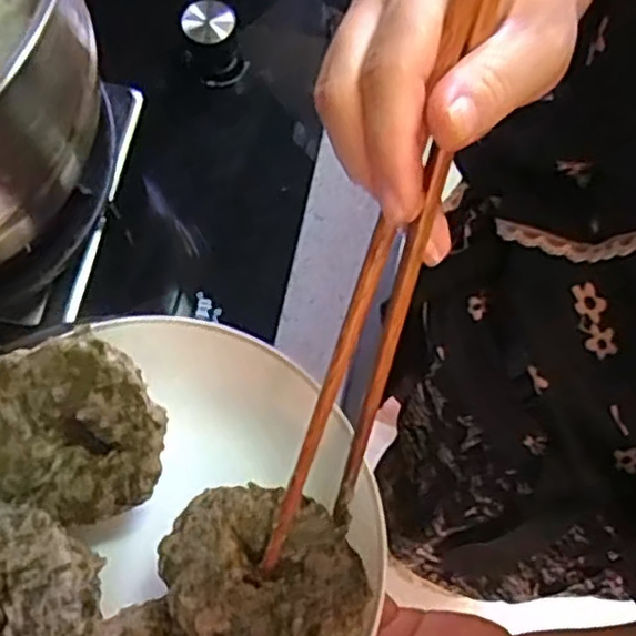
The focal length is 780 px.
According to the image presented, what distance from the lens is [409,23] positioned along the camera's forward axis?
0.235 meters

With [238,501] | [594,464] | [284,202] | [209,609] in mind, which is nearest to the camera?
[209,609]

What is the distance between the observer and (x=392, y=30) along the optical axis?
23.6cm

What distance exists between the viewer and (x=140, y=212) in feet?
1.891

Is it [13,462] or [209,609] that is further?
[13,462]

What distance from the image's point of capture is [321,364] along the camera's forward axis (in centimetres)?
53.4

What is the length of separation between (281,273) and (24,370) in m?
0.277

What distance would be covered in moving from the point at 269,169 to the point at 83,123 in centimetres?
17.6

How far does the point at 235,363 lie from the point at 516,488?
18.7 cm

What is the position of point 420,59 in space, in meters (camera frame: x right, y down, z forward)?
(0.030, -0.076, 0.235)

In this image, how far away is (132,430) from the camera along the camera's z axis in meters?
0.321

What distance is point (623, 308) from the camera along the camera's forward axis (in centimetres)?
32.9

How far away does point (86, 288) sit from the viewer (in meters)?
0.544

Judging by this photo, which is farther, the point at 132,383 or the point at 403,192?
the point at 132,383

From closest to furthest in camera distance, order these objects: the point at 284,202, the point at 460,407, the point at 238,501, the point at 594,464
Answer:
the point at 238,501 → the point at 594,464 → the point at 460,407 → the point at 284,202

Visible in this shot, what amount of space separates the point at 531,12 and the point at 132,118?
0.402 meters

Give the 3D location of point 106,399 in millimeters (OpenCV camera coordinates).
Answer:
(-87, 34, 321)

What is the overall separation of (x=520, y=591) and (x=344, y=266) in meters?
0.263

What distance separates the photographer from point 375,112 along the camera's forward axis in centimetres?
23.7

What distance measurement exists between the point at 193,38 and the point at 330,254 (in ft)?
0.604

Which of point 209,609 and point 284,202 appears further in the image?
point 284,202

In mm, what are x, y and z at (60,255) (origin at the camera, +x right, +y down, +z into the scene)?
(-164, -39, 503)

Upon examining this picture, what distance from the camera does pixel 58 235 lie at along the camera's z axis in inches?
19.62
